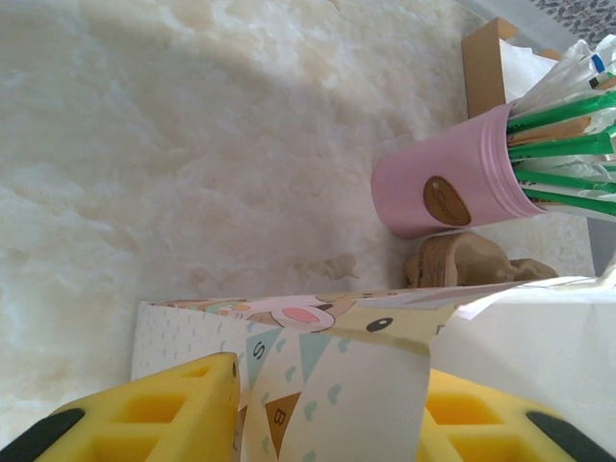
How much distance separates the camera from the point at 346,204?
40.4cm

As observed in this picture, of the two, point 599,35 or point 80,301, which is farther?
point 599,35

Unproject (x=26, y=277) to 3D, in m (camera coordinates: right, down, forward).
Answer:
(-0.183, 0.029, 0.249)

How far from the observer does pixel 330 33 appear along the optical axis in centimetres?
43.1

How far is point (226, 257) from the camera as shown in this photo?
0.325 metres

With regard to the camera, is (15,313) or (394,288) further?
(394,288)

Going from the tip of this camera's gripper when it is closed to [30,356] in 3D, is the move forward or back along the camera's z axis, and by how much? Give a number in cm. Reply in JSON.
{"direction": "forward", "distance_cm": 15.0}

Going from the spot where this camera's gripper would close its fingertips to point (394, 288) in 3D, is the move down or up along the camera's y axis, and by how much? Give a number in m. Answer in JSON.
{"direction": "down", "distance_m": 0.026}

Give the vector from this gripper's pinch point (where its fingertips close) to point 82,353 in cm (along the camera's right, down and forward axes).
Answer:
(-15.2, 4.8, 16.5)

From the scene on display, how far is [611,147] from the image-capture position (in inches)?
8.89

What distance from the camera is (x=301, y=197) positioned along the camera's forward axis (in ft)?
1.232

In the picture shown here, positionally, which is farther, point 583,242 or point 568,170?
point 583,242

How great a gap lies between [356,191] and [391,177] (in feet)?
0.129

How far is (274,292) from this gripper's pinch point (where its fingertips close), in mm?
252

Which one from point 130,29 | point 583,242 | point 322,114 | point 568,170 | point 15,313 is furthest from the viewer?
point 583,242

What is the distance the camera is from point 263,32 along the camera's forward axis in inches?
15.02

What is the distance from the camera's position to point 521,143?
0.285 metres

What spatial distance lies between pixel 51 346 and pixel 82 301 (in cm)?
3.4

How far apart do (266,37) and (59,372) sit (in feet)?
1.134

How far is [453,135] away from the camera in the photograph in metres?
0.347

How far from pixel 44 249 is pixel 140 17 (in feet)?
0.677

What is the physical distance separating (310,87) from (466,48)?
31.3 cm

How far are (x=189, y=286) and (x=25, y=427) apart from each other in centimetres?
13.5

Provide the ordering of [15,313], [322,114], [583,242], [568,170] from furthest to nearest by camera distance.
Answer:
[583,242] > [322,114] > [568,170] > [15,313]

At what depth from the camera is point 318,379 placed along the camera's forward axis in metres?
0.075

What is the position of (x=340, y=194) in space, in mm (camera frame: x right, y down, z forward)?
(41, -42, 401)

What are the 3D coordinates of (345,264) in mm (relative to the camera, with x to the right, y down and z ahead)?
(45, 31, 391)
